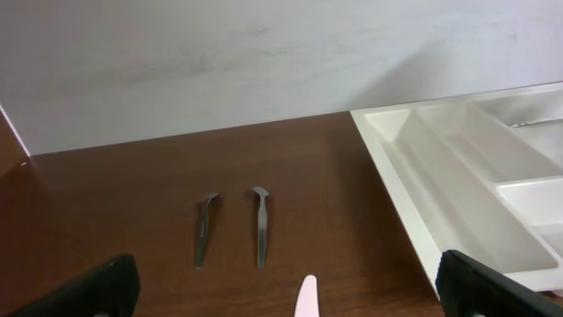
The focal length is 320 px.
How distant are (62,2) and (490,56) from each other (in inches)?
29.69

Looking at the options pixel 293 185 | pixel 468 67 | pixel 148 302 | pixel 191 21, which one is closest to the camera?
pixel 148 302

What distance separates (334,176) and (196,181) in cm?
20.5

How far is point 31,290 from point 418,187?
446 millimetres

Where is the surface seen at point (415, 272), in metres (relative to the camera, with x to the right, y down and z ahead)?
(0.121, 0.103, 0.282)

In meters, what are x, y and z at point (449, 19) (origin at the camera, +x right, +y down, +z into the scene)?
(0.293, -0.243, 0.538)

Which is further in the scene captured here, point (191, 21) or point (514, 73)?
point (514, 73)

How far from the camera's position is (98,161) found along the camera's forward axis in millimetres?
592

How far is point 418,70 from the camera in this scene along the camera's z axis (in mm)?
581

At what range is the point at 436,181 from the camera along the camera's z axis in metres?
0.38

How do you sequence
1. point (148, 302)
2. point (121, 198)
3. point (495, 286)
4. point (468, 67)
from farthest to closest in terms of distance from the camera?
point (468, 67) → point (121, 198) → point (148, 302) → point (495, 286)

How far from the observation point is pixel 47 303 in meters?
0.07

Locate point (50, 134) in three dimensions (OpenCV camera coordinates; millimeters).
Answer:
(-465, -49, 643)

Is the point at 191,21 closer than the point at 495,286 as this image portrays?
No

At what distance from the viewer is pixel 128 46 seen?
1.847 ft

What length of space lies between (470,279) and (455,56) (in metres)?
0.60

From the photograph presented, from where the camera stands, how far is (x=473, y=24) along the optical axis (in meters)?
0.54

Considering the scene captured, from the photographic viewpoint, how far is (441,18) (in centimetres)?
53.7

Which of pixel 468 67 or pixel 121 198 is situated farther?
pixel 468 67

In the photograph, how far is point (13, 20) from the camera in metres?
0.55

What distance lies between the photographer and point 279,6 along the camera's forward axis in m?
0.53

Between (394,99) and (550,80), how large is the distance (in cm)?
30.2

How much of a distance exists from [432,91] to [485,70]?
0.331 ft
